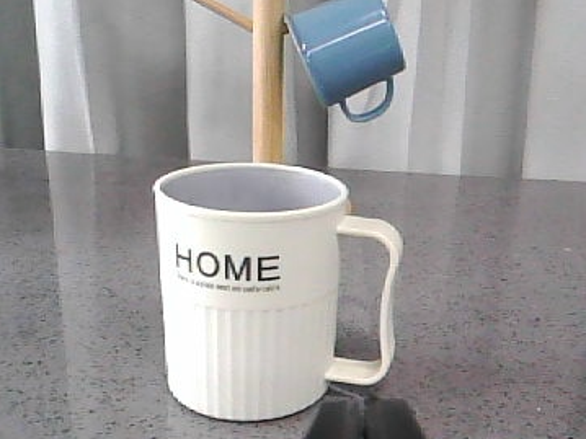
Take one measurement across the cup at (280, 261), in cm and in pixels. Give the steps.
Real span: about 11.5 cm
Edge pixels: (274, 165), (290, 412)
Span in the image = sqrt((290 - 274)^2 + (412 - 165)^2) = 248 px
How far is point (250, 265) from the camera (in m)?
0.320
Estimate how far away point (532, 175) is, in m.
0.752
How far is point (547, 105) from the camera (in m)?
0.724
